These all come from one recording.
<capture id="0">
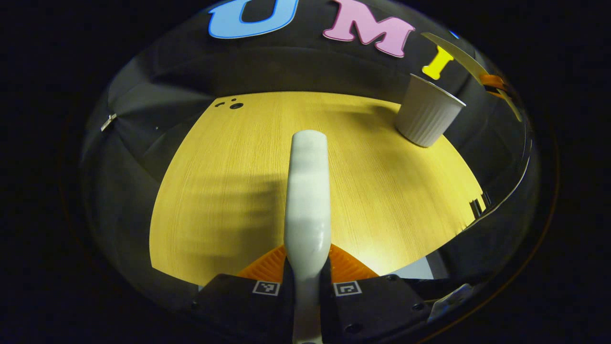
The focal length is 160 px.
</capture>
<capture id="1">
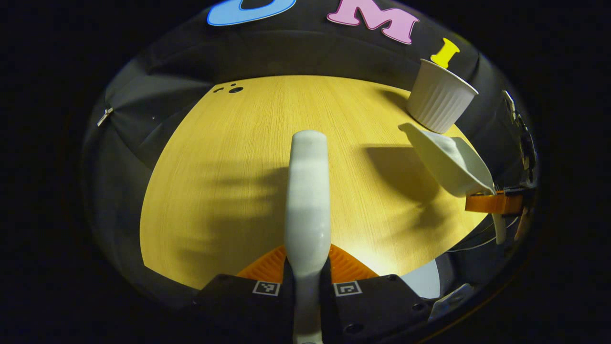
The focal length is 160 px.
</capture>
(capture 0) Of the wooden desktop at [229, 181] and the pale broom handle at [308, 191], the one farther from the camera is the wooden desktop.
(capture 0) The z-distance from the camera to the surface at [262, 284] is 0.062 m.
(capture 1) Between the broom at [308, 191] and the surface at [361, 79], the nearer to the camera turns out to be the broom at [308, 191].
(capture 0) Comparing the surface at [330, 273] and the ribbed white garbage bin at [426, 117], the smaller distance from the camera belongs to the surface at [330, 273].
